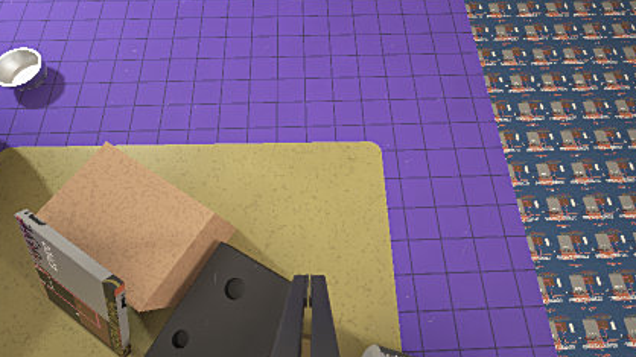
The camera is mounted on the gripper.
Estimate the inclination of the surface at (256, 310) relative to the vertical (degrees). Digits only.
90
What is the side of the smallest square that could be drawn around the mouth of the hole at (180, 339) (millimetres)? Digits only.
13
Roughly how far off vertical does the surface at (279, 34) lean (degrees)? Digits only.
90
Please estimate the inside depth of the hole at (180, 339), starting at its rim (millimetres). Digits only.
8
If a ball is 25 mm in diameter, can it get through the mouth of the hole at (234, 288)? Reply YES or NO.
NO
